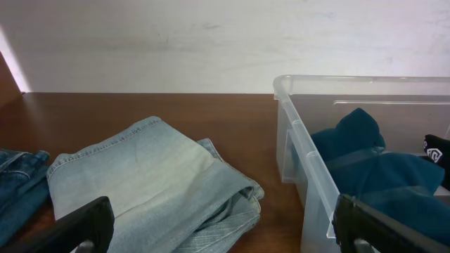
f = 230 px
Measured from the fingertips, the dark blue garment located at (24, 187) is thirty-one centimetres away.
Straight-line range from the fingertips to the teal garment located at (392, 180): twenty-two centimetres.
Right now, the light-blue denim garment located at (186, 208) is sixteen centimetres from the gripper tips.
